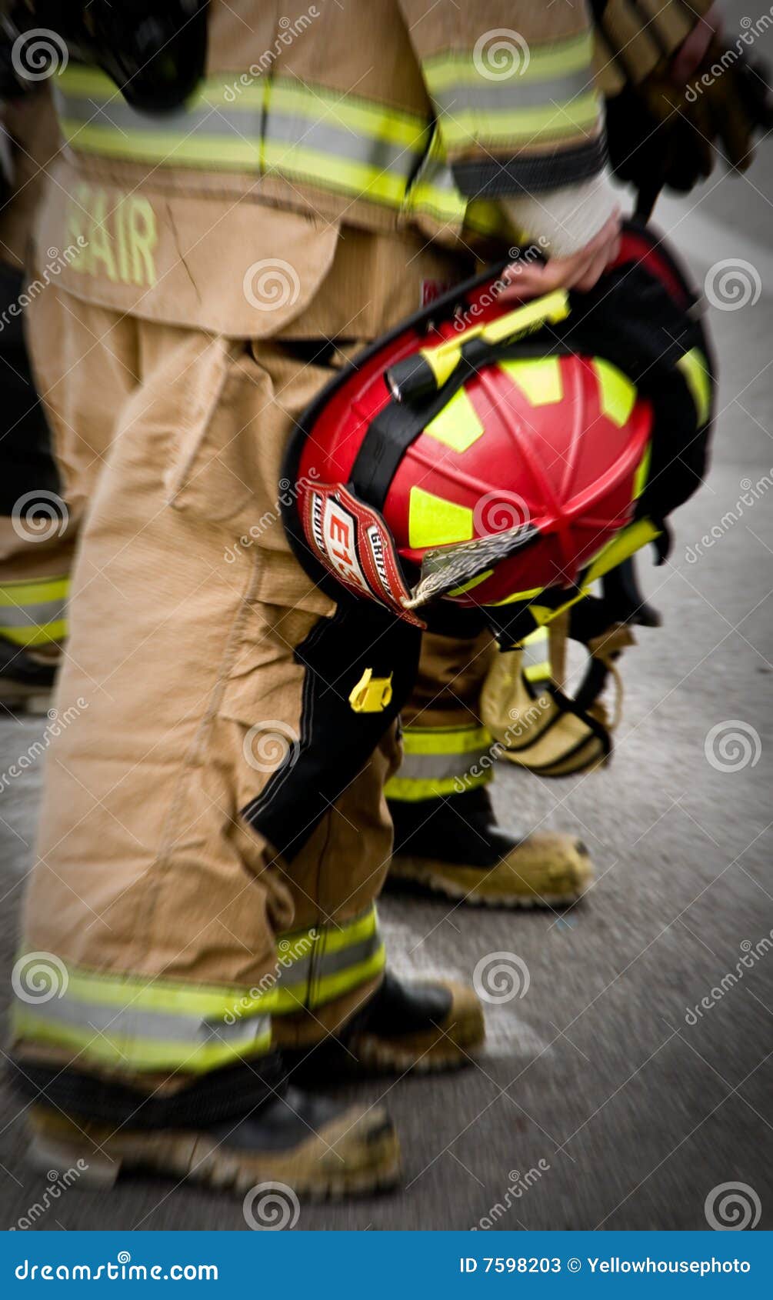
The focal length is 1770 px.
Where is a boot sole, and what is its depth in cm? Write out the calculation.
Location: (218, 1158)
Opposite edges: (29, 1148), (401, 1169)
Apparent size = √((401 − 29)² + (1169 − 1148)²) = 373 px
Physical size ≈ 31.3 cm
Distance from the camera = focal length × physical size ÷ apparent size = 1770 × 31.3 ÷ 373 = 148.5 cm
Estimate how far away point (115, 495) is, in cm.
144.3
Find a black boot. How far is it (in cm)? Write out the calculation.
Location: (222, 1141)
Opposite edges: (30, 1124), (399, 1149)
Apparent size = √((399 − 30)² + (1149 − 1124)²) = 370 px
Physical size ≈ 31.2 cm
Distance from the camera = focal length × physical size ÷ apparent size = 1770 × 31.2 ÷ 370 = 149.3 cm
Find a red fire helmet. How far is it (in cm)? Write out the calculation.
Location: (468, 459)
Opposite edges: (288, 529), (637, 391)
Apparent size = √((637 − 288)² + (529 − 391)²) = 375 px
Physical size ≈ 29.1 cm
Distance from the camera = focal length × physical size ÷ apparent size = 1770 × 29.1 ÷ 375 = 137.4 cm
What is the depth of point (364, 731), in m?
1.507
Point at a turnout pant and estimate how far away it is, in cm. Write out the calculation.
Location: (196, 721)
Opposite edges: (184, 331), (209, 1066)
Apparent size = √((209 − 184)² + (1066 − 331)²) = 735 px
Physical size ≈ 60.6 cm
Distance from the camera = focal length × physical size ÷ apparent size = 1770 × 60.6 ÷ 735 = 145.9 cm
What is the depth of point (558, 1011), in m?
1.795
